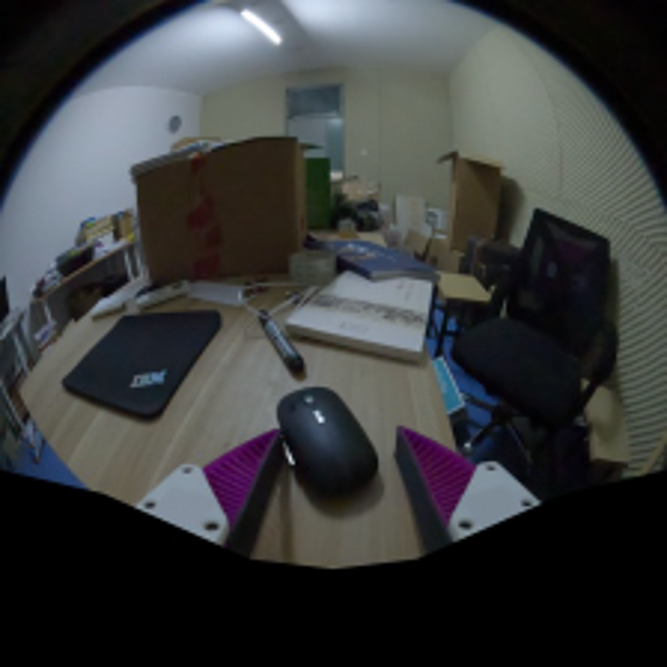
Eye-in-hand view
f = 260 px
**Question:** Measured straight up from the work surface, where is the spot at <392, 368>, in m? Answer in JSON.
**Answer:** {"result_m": 0.000}

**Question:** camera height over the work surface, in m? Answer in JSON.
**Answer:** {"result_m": 0.179}

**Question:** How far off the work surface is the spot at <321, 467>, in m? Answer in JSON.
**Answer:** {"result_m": 0.027}

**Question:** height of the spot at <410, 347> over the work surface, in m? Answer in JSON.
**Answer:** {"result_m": 0.015}

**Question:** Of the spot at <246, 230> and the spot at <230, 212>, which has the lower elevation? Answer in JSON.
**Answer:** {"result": "spot at <246, 230>"}

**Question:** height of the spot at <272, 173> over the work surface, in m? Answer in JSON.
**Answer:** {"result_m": 0.223}

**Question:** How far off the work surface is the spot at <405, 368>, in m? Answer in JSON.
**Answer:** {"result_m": 0.000}

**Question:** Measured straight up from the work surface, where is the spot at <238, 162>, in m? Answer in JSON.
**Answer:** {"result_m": 0.258}

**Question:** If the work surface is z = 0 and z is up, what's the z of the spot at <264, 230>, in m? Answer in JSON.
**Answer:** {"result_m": 0.099}

